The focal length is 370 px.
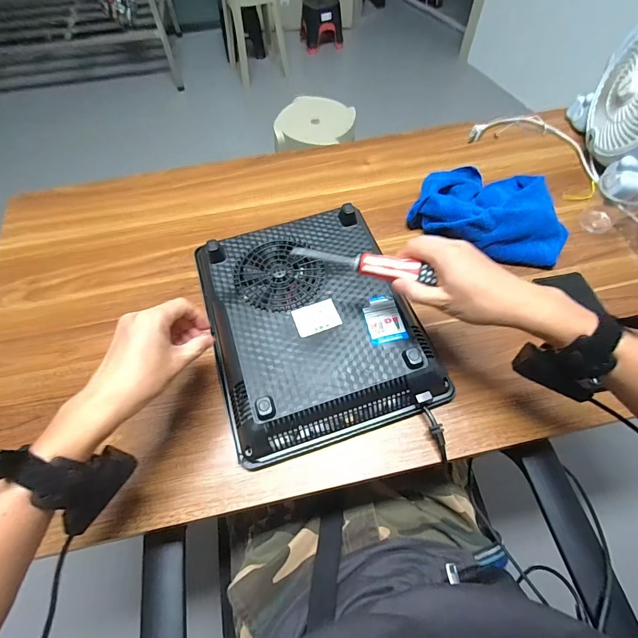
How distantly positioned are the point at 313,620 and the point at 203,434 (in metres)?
0.246

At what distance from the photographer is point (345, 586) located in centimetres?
44.7

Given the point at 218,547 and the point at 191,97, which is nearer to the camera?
the point at 218,547

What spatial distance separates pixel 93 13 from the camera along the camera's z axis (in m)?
1.995

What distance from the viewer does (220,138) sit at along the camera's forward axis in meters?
2.033

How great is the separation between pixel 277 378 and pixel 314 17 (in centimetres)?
270.9

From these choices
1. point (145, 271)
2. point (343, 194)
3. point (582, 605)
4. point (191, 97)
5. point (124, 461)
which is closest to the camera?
point (124, 461)

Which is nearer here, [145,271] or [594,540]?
[594,540]

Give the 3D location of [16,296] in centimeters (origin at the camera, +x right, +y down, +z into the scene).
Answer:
(-45.0, -3.4, 54.7)

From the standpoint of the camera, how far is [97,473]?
12.90 inches

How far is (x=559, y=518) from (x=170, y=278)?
637 mm

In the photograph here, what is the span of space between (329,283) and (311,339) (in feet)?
0.286

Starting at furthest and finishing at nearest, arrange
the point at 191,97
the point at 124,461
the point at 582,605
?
the point at 191,97 > the point at 582,605 > the point at 124,461

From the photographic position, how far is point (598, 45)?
1447mm

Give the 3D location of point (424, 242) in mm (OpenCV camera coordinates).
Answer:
(110, -80, 384)

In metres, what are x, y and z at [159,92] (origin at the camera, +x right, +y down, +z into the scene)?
(-0.937, -1.330, 2.161)

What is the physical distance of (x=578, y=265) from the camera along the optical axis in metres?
0.560

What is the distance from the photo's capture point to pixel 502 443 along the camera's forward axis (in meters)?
0.437

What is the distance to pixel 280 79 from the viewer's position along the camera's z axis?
2.309 meters

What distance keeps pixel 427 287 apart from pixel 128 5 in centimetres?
256.0

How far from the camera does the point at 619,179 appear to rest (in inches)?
23.67

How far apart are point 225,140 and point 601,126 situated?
5.955 feet

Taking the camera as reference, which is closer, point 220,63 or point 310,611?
point 310,611
